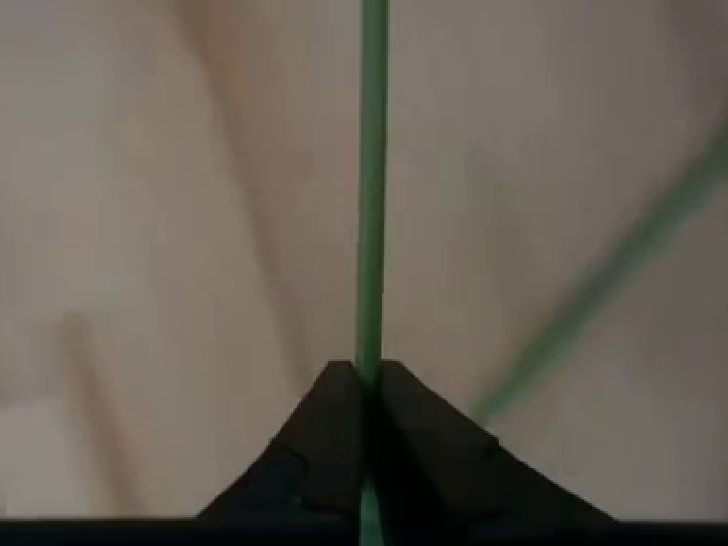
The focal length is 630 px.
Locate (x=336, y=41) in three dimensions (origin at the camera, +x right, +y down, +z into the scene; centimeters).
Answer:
(-0.8, -6.8, 18.6)

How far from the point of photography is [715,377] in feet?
0.564

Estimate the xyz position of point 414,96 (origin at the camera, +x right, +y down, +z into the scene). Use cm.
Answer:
(1.4, -5.0, 18.2)

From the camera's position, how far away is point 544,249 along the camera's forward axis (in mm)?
178

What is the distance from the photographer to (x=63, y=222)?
0.212 m

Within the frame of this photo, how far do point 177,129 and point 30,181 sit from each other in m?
0.061

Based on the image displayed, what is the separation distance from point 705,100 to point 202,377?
165 mm

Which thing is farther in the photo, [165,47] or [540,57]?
[165,47]

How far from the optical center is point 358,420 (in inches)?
3.21

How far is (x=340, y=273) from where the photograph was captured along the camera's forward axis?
19.2 centimetres

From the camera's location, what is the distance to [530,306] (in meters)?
0.181

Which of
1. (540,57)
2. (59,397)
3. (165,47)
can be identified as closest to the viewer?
(540,57)

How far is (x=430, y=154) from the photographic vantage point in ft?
0.600

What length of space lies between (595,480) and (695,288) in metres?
0.060

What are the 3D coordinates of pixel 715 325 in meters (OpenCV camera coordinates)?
(0.092, 0.014, 0.171)

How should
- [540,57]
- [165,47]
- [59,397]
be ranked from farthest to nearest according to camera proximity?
[59,397], [165,47], [540,57]

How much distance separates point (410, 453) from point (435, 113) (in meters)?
0.126

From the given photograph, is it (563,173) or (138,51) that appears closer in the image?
(563,173)

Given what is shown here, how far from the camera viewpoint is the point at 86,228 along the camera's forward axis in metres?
0.210

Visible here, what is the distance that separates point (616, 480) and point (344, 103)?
0.132m

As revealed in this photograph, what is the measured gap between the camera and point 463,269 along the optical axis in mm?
184

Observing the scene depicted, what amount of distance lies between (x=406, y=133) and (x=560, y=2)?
5.2 centimetres

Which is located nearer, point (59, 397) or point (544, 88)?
point (544, 88)
